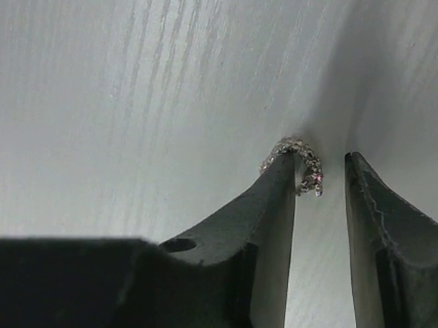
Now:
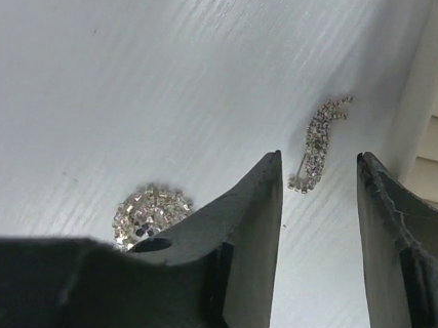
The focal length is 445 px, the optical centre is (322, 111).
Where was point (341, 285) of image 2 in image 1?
out of view
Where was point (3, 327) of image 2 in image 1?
on the gripper
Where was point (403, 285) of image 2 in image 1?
on the gripper
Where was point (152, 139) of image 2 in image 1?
out of view
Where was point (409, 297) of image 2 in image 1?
on the gripper
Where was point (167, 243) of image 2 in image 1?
on the gripper
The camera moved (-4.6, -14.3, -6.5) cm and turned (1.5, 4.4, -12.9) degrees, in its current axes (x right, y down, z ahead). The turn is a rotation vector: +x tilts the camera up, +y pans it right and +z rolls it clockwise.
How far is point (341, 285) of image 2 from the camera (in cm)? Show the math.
In image 1: out of view, so can't triangulate
Depth ≈ 18.6 cm
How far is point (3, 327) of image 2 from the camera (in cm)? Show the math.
In image 1: it moves with the camera, so can't triangulate
Depth ≈ 3.1 cm
